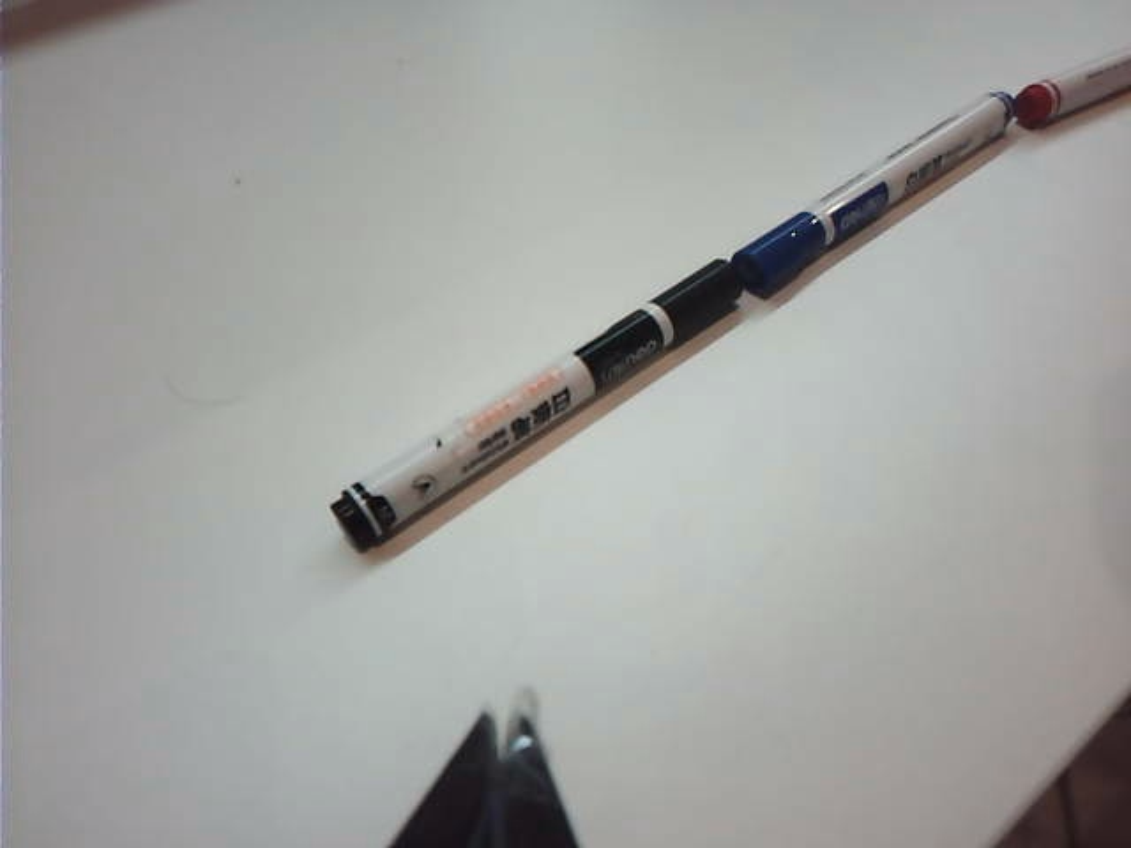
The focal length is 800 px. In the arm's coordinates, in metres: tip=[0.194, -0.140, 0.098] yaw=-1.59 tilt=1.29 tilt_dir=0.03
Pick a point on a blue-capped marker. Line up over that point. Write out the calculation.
Blue-capped marker: pixel (877, 179)
Going straight down, the gripper lands: below the image
Error right in the image ≈ 0.100 m
Error up in the image ≈ 0.219 m
Image right, in the arm's axes = (cos(yaw), sin(yaw)) = (cos(-1.59), sin(-1.59)) = (-0.019, -1.000)
Image up, in the arm's axes = (-sin(yaw), cos(yaw)) = (1.000, -0.019)
Move = error right × image right + error up × image up = 0.100 × (-0.019, -1.000) + 0.219 × (1.000, -0.019) = (0.217, -0.104) m
New position = tip + move = (0.194, -0.140) + (0.217, -0.104) = (0.411, -0.244) m
Length of the move = √(0.217² + (-0.104)²) = 0.241 m
Already lined up (within 0.02 m)? 0.241 ≥ 0.02, so no
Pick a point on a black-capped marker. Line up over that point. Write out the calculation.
Black-capped marker: pixel (539, 405)
Going straight down, the gripper lands: below the image
Error right in the image ≈ -0.013 m
Error up in the image ≈ 0.123 m
Image right, in the arm's axes = (cos(yaw), sin(yaw)) = (cos(-1.59), sin(-1.59)) = (-0.019, -1.000)
Image up, in the arm's axes = (-sin(yaw), cos(yaw)) = (1.000, -0.019)
Move = error right × image right + error up × image up = -0.013 × (-0.019, -1.000) + 0.123 × (1.000, -0.019) = (0.123, 0.011) m
New position = tip + move = (0.194, -0.140) + (0.123, 0.011) = (0.317, -0.129) m
Length of the move = √(0.123² + 0.011²) = 0.123 m
Already lined up (within 0.02 m)? 0.123 ≥ 0.02, so no
